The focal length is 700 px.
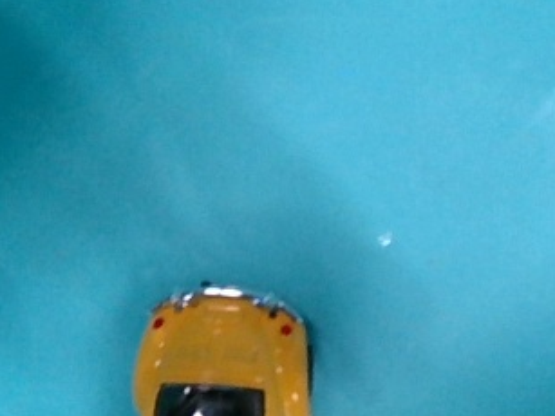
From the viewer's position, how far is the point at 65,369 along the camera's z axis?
8.01 inches

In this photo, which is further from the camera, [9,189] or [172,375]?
[9,189]

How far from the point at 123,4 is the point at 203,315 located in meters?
0.08

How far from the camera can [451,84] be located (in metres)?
0.17

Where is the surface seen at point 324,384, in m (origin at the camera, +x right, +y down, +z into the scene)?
(0.013, 0.050, 0.196)

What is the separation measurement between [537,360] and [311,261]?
6.7 centimetres

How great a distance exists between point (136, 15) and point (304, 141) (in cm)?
5.2

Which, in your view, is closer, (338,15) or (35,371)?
(338,15)

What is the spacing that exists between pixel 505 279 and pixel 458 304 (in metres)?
0.01

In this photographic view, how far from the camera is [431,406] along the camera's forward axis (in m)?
0.19

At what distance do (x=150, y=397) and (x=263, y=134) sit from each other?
71mm

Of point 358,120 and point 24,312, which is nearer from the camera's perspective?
point 358,120

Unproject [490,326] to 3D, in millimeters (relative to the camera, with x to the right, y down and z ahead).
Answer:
(58, 32, 186)

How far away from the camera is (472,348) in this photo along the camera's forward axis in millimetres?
188

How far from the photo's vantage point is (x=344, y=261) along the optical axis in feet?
0.61

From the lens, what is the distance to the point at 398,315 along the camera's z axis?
0.618 feet

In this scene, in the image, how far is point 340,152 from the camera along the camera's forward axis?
0.590 ft

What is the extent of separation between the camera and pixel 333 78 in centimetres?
17.5

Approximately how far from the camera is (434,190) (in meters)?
0.18

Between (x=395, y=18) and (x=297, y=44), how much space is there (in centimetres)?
2.5

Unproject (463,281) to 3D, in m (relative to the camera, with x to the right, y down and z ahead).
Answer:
(0.050, 0.020, 0.184)
